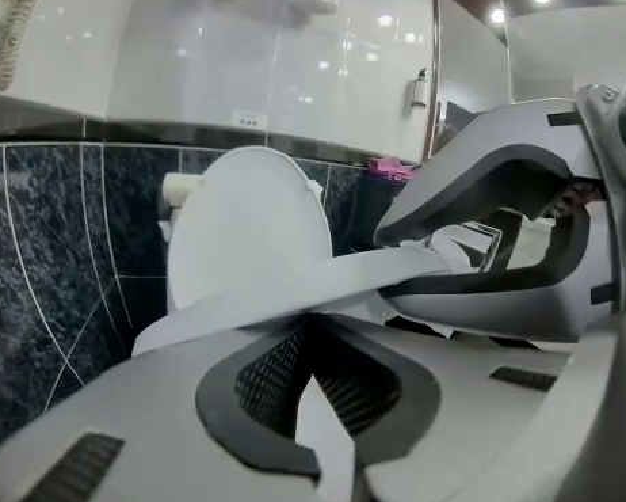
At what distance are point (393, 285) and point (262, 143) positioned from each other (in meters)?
0.58

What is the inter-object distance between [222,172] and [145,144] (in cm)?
30.1

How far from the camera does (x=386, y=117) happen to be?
650 mm

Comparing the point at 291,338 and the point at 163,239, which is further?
the point at 163,239

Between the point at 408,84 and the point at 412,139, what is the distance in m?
0.23

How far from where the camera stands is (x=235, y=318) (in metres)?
0.09

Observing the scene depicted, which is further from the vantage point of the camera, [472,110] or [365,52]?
[472,110]

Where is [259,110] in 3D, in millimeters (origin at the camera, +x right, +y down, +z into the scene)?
(-155, -395, 483)

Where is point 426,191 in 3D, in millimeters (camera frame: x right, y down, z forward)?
(51, -25, 82)

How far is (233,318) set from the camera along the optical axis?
0.09 metres

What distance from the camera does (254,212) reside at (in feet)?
1.36

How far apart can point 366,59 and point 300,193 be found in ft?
1.94

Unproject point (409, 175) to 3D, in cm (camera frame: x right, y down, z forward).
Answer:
(33.0, -24.4, 61.7)

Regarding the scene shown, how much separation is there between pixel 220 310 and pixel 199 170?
0.55m

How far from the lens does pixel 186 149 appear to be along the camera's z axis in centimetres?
45.7

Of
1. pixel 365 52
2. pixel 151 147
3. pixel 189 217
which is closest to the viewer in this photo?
pixel 189 217

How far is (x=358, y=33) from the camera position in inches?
17.99

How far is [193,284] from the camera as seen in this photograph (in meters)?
0.38

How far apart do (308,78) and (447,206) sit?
2.147 feet

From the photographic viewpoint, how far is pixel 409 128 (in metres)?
0.71

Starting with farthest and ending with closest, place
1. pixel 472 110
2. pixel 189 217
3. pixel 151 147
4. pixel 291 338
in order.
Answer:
pixel 472 110 → pixel 151 147 → pixel 189 217 → pixel 291 338

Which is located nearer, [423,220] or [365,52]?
[423,220]

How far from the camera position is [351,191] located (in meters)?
0.73
